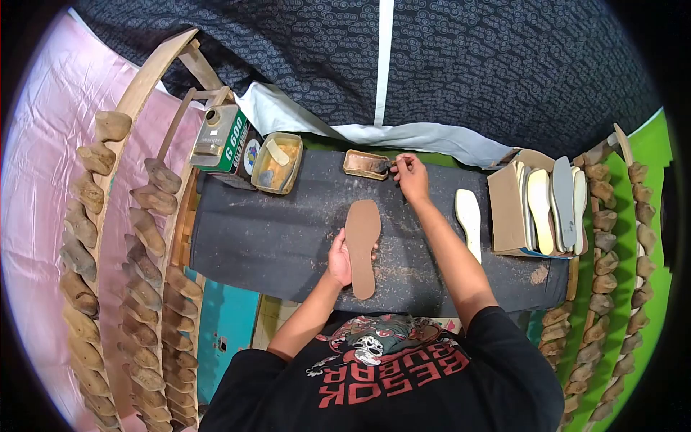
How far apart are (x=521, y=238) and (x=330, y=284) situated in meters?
0.51

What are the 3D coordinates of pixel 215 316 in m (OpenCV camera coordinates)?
(-0.585, 0.467, 0.854)

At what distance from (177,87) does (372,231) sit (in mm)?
890

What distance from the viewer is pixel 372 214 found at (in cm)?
53.3

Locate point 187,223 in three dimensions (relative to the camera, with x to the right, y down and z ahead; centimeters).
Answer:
(-55.3, 2.5, 67.4)

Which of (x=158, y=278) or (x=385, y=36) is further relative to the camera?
(x=158, y=278)

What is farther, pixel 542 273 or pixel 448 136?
pixel 448 136

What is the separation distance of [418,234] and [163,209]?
725mm

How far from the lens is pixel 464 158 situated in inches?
34.99

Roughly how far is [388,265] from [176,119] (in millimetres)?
848

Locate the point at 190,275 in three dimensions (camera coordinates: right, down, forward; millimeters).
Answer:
(-727, 284, 879)

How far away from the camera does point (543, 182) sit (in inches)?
16.76

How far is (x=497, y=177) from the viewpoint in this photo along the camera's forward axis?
0.51m

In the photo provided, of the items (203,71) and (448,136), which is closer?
(203,71)

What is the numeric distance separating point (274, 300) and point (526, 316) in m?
1.54

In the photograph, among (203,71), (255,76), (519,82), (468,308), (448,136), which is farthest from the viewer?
(448,136)

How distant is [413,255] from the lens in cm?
59.9

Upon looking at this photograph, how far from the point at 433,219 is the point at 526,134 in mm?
610

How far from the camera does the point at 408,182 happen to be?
492mm

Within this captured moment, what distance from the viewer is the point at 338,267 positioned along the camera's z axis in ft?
1.66

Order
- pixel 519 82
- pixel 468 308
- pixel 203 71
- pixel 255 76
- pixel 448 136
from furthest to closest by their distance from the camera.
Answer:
pixel 448 136 → pixel 255 76 → pixel 203 71 → pixel 519 82 → pixel 468 308

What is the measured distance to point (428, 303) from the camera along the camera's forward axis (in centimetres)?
56.7

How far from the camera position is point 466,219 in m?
0.60
